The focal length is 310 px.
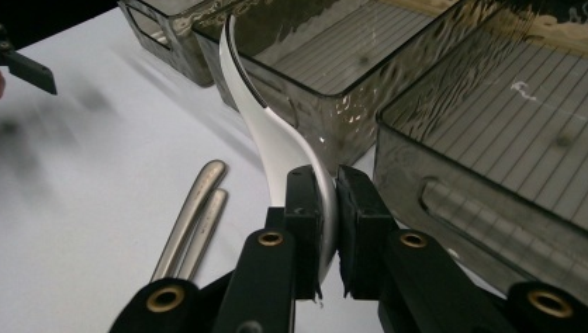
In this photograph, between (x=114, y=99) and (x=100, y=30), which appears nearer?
(x=114, y=99)

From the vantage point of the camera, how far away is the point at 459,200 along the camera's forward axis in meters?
0.14

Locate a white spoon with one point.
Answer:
(277, 139)

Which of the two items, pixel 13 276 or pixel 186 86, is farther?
pixel 186 86

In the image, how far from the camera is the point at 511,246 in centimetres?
13.8

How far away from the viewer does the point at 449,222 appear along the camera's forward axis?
0.527 ft

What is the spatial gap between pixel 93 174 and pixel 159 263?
12.2cm

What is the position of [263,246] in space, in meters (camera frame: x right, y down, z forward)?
(-0.006, 0.017, 0.065)

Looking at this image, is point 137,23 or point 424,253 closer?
point 424,253

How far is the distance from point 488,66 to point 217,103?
0.24 m

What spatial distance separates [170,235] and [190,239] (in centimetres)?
1.4

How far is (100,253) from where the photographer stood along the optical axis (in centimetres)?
21.5

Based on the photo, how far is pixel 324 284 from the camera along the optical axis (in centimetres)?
18.0

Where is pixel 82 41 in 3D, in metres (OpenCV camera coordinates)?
(-0.299, -0.177, 0.428)

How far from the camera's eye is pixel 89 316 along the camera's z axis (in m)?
0.19

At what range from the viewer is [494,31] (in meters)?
0.22

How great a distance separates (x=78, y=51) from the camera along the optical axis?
1.352ft

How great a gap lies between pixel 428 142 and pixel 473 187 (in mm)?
109
